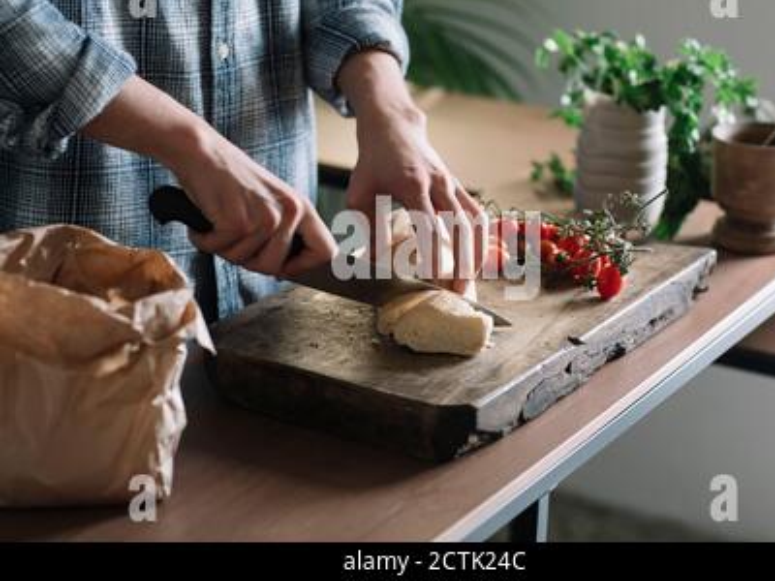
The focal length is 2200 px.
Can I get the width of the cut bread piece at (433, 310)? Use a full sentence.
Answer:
Width-wise, the cut bread piece at (433, 310) comes in at 0.3 feet.
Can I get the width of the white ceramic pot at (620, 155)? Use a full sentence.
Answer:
Width-wise, the white ceramic pot at (620, 155) comes in at 0.3 feet.
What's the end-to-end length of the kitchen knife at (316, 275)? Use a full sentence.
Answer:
The estimate for the length of the kitchen knife at (316, 275) is 1.0 feet.
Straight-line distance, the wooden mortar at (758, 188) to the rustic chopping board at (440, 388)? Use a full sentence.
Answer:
The wooden mortar at (758, 188) and the rustic chopping board at (440, 388) sit about 1.8 feet from each other.
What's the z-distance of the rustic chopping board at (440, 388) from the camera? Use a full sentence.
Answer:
The rustic chopping board at (440, 388) lies at roughly 5.7 feet from the camera.
